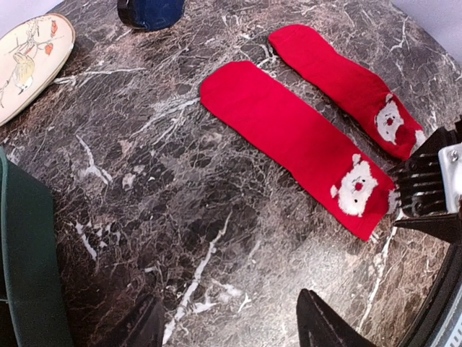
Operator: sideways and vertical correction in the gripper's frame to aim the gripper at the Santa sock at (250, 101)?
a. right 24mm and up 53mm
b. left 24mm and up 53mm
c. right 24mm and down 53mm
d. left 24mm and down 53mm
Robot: a
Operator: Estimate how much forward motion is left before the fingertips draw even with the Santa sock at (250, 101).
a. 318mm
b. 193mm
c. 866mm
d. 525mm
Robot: b
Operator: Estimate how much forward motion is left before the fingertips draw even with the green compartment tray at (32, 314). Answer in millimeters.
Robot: 11mm.
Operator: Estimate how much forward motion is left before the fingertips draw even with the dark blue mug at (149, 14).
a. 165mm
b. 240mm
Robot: b
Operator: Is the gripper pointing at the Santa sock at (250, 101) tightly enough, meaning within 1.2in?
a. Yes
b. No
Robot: b
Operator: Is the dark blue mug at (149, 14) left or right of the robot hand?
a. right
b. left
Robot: b
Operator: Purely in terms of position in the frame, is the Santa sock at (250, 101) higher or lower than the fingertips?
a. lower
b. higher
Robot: b
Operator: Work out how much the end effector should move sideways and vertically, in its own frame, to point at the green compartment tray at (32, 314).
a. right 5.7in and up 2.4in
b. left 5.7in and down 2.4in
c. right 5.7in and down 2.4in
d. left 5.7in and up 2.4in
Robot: b
